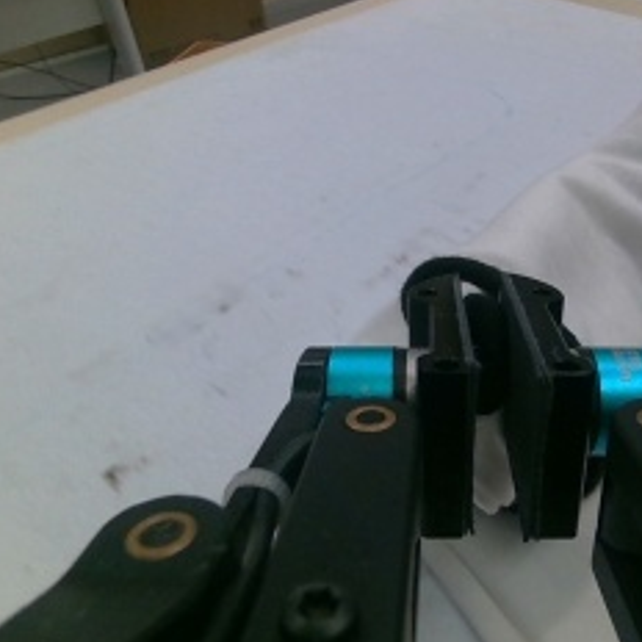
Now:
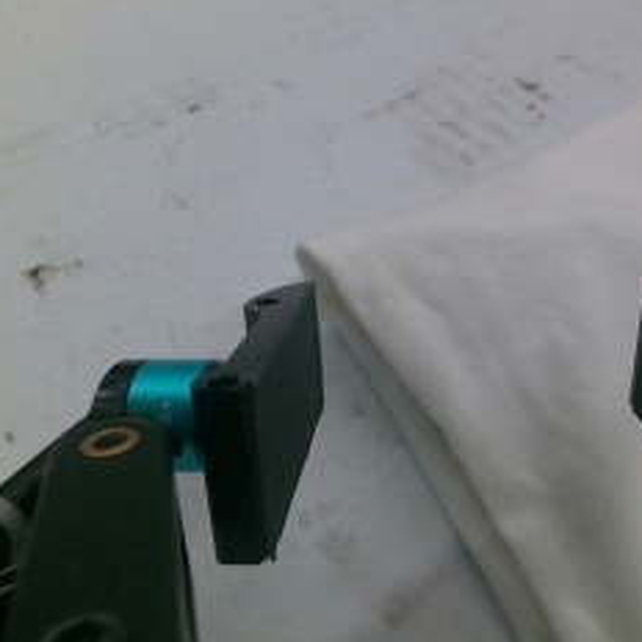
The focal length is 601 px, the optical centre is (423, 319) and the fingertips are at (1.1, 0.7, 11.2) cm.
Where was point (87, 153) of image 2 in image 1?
[143, 364]
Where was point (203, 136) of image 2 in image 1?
[233, 331]
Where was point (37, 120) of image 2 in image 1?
[102, 343]
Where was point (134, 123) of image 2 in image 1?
[178, 331]
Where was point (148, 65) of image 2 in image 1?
[184, 279]
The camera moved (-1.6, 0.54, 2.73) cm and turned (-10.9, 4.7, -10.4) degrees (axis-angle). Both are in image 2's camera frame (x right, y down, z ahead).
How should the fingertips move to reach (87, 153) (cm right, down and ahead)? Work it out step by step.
Same point in image 1: (143, 364)
Lens distortion: small
Corrected for the turn = (143, 364) rotated by (10.9, -4.7, 10.4) degrees = (84, 190)
Shift in y = 190 - 153 = 37 px
Pixels from centre = 190 - 319 = -129 px
Depth = (focal length * move down - pixels from centre * move ahead) / shift = (601 * 0.54 - (-129) * 2.73) / 37 = (324.54 - (-352.17)) / 37 = 676.71 / 37 = 18.3 cm
Right of the camera = (x - centre x) * depth / focal length = (87 - 423) * 18.3 / 601 = -10.2 cm
Down from the camera = (y - centre y) * depth / focal length = (153 - 319) * 18.3 / 601 = -5.1 cm
Offset = (right, down, depth) - fingertips = (-10.2, -5.1, 18.3) - (1.1, 0.7, 11.2) = (-11.3, -5.8, 7.1) cm
Between the fingers? no
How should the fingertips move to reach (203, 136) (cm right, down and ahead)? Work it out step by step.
Same point in image 1: (233, 331)
Lens distortion: small
Corrected for the turn = (233, 331) rotated by (10.9, -4.7, 10.4) degrees = (185, 174)
Shift in y = 174 - 136 = 38 px
Pixels from centre = 174 - 319 = -145 px
Depth = (focal length * move down - pixels from centre * move ahead) / shift = (601 * 0.54 - (-145) * 2.73) / 38 = (324.54 - (-395.85)) / 38 = 720.39 / 38 = 19.0 cm
Right of the camera = (x - centre x) * depth / focal length = (203 - 423) * 19.0 / 601 = -7.0 cm
Down from the camera = (y - centre y) * depth / focal length = (136 - 319) * 19.0 / 601 = -5.8 cm
Offset = (right, down, depth) - fingertips = (-7.0, -5.8, 19.0) - (1.1, 0.7, 11.2) = (-8.1, -6.5, 7.8) cm
Between the fingers? no
